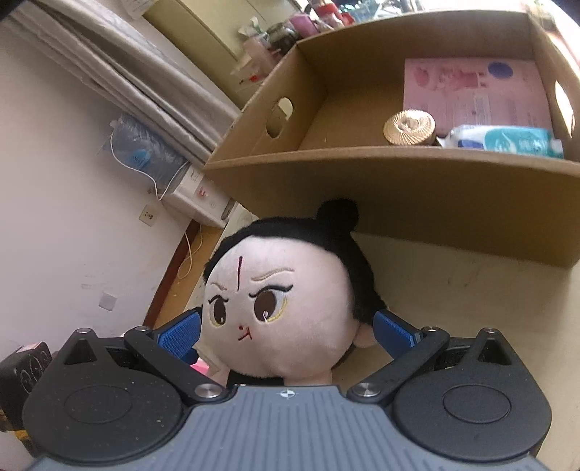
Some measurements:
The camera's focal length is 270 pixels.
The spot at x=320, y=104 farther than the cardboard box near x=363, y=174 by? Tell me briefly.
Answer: Looks like 222 millimetres.
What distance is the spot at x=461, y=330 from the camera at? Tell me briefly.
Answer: Looks like 173 millimetres.
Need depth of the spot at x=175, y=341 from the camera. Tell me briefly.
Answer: Estimated at 100 millimetres.
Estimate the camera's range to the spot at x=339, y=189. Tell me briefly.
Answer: Depth: 198 millimetres.
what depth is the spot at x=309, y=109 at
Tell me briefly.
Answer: The depth is 377 millimetres.
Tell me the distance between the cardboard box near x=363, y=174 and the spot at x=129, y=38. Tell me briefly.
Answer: ~1010 millimetres
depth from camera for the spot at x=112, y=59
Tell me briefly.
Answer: It's 656 millimetres away.
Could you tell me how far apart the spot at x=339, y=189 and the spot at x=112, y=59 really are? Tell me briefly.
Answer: Best guess: 1026 millimetres.
